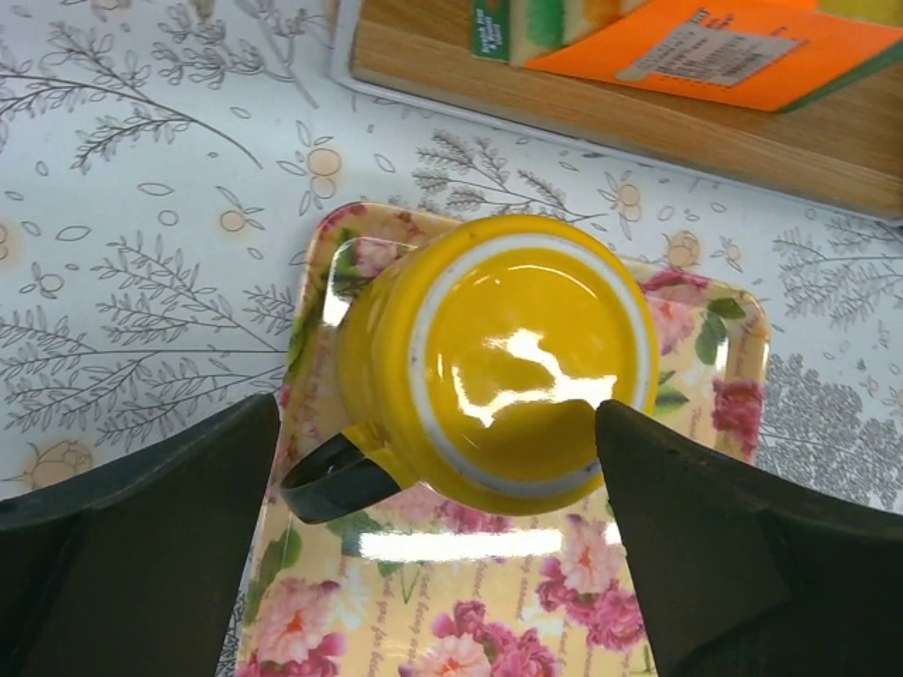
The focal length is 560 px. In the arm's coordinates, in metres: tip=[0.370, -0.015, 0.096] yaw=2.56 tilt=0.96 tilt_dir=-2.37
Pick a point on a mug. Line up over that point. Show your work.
Mug: pixel (484, 346)
Where the gripper would land: (435, 410)
Offset right in the picture ~ 0.009 m
Offset up in the picture ~ 0.017 m
Picture right, in the arm's axes = (cos(yaw), sin(yaw)) = (cos(2.56), sin(2.56)) = (-0.836, 0.549)
Picture up, in the arm's axes = (-sin(yaw), cos(yaw)) = (-0.549, -0.836)
Move = offset right * picture right + offset up * picture up = 0.009 * (-0.836, 0.549) + 0.017 * (-0.549, -0.836) = (-0.017, -0.009) m
Goal = tip + move = (0.370, -0.015) + (-0.017, -0.009) = (0.353, -0.024) m
Length of the move = sqrt((-0.017)**2 + (-0.009)**2) = 0.019 m
Lined up before moving (within 0.02 m)? 0.019 < 0.02, so yes
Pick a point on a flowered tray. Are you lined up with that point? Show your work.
Flowered tray: pixel (421, 584)
Where the gripper would land: (435, 410)
Offset right in the picture ~ 0.016 m (as if seen from straight overhead; perspective puts the point's pixel left of the landing spot)
Offset up in the picture ~ -0.076 m
Picture right, in the arm's axes = (cos(yaw), sin(yaw)) = (cos(2.56), sin(2.56)) = (-0.836, 0.549)
Picture up, in the arm's axes = (-sin(yaw), cos(yaw)) = (-0.549, -0.836)
Move = offset right * picture right + offset up * picture up = 0.016 * (-0.836, 0.549) + (-0.076) * (-0.549, -0.836) = (0.028, 0.072) m
Goal = tip + move = (0.370, -0.015) + (0.028, 0.072) = (0.398, 0.057) m
Length of the move = sqrt(0.028**2 + 0.072**2) = 0.077 m
Lined up (within 0.02 m)? 0.077 >= 0.02, so no
